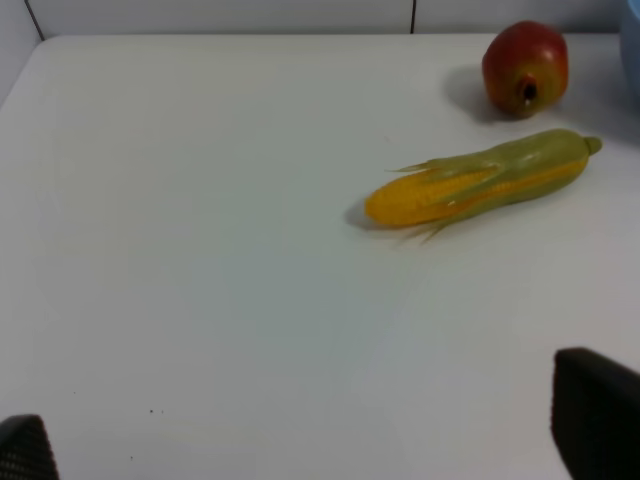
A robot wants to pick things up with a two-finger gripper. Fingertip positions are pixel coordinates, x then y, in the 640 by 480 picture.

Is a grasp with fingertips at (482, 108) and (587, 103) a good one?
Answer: No

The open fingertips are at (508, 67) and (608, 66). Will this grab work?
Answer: No

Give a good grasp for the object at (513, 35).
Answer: [[474, 68], [575, 69]]

